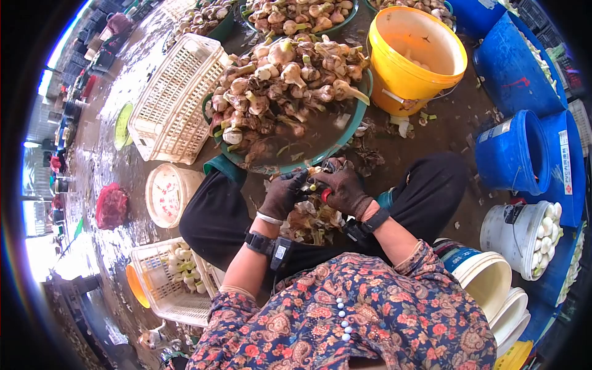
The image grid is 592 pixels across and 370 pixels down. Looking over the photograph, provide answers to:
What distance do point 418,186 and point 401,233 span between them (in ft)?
0.41

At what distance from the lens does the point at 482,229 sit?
60.4 centimetres

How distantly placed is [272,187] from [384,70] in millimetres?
453

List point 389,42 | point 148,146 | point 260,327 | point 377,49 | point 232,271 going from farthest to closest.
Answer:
point 148,146, point 389,42, point 377,49, point 232,271, point 260,327

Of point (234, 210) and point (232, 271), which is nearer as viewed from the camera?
point (232, 271)

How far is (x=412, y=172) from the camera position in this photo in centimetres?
41.9

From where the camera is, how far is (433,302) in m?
0.17

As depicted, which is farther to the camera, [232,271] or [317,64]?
[317,64]

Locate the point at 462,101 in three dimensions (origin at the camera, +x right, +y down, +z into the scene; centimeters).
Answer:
(72.1, -41.3, 62.7)

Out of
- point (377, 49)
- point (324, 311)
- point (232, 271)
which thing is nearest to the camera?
point (324, 311)

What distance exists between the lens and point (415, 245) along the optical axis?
1.055ft

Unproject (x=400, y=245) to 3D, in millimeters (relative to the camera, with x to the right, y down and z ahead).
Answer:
(175, 116, 336)

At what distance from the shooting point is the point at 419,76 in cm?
36.2

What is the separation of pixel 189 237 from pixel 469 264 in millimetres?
759

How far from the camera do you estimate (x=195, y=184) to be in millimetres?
642

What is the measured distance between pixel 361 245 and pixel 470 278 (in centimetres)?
32.0

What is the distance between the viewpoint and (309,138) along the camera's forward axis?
0.58m

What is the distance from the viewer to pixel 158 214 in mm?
621

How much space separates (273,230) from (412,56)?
77.8cm

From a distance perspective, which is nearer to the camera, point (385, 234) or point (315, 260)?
point (385, 234)

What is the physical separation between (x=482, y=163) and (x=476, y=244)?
43.6cm

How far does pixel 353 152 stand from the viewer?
2.351 ft

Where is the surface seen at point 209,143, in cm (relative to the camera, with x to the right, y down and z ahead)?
(-48.7, -20.7, 79.1)
